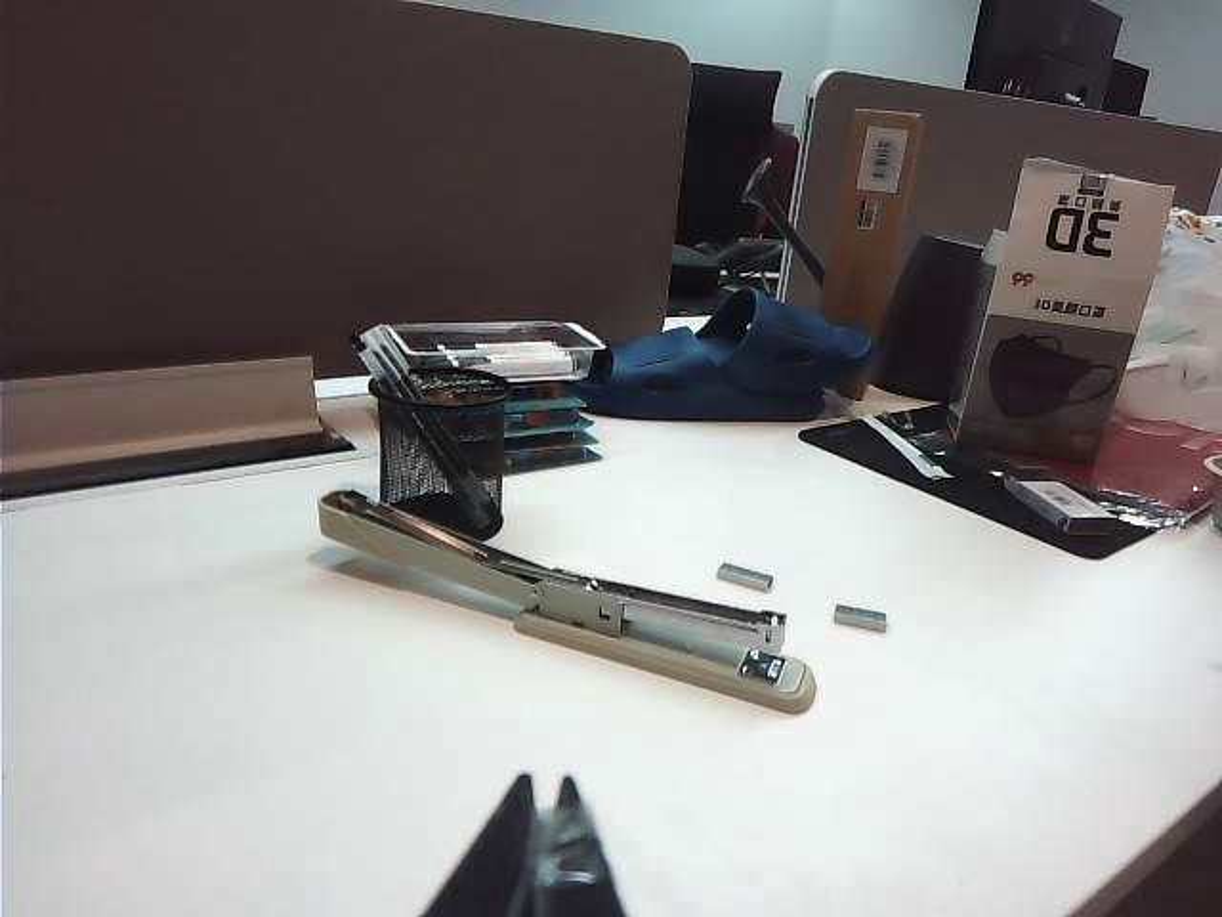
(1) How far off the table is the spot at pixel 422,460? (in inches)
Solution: Roughly 1.9 inches.
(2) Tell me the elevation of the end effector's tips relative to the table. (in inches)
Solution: Roughly 7.6 inches.
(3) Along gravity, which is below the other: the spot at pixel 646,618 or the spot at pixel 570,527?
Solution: The spot at pixel 570,527.
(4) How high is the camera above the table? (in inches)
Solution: Roughly 10.4 inches.
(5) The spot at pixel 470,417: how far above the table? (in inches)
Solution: Roughly 3.2 inches.
